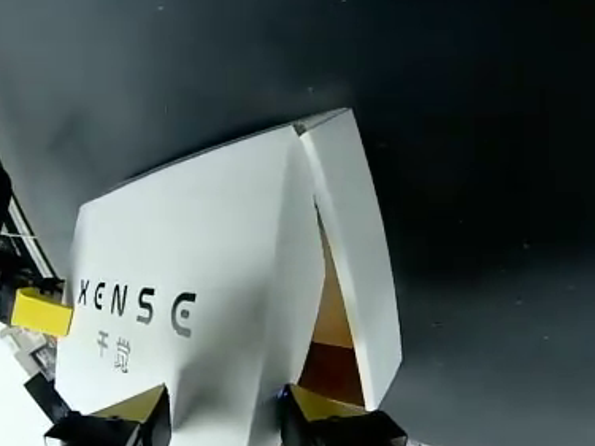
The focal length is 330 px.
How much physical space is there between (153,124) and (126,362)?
0.494 feet

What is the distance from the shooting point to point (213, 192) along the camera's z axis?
0.410 feet

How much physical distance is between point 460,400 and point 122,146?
0.956ft

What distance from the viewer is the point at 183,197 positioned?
0.446 feet

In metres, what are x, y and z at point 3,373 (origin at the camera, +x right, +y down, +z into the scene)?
(-2.756, 1.372, 2.015)

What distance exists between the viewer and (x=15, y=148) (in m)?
0.395

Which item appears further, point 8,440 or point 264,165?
point 8,440

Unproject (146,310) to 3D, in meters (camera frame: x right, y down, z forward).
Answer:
(-0.068, 0.039, 0.136)

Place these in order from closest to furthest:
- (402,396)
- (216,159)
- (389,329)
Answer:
(216,159)
(389,329)
(402,396)

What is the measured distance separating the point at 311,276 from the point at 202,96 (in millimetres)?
118

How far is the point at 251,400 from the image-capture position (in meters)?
0.096

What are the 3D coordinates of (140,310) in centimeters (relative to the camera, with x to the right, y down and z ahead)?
(-7.3, 4.0, 13.9)

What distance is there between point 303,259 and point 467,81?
0.091 metres

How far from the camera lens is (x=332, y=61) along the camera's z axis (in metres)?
0.129

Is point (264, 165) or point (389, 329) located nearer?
point (264, 165)

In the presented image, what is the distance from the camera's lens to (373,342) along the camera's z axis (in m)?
0.134

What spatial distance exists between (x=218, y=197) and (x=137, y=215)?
2.48 inches

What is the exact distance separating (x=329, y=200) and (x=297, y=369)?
61 mm

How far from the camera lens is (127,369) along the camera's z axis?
0.450ft

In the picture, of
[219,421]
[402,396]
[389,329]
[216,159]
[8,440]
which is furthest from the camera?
[8,440]

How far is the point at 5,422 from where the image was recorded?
1847 millimetres

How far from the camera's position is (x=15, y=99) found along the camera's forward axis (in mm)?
317
